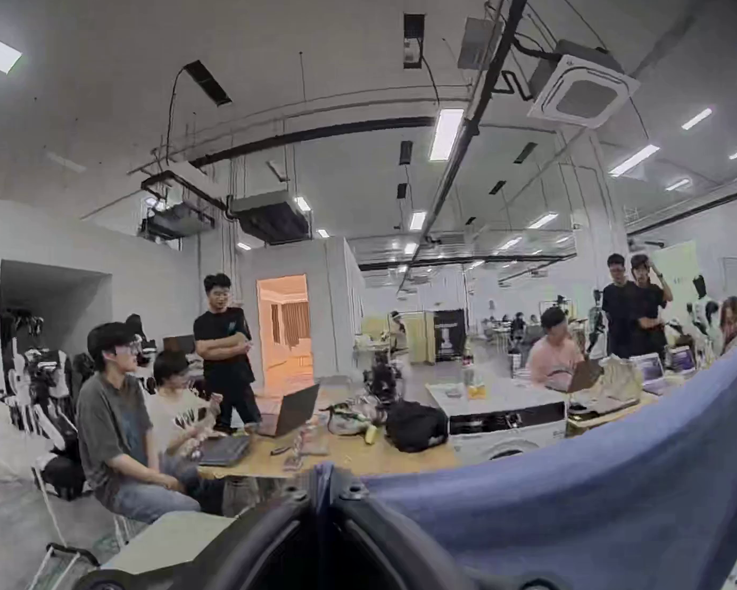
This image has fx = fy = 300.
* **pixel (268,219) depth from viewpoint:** 17 ft
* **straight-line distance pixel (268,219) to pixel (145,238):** 8 ft
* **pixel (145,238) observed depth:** 14 ft
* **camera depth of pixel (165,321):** 15 ft
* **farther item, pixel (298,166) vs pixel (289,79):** pixel (298,166)
